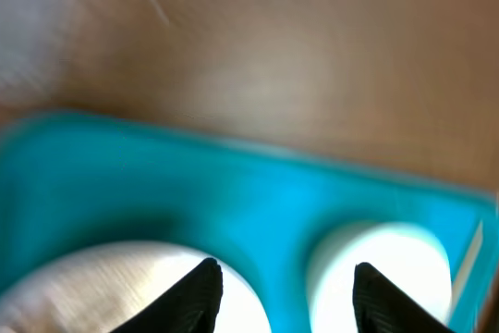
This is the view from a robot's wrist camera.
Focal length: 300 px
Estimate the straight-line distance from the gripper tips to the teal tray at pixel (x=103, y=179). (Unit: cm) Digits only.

15.2

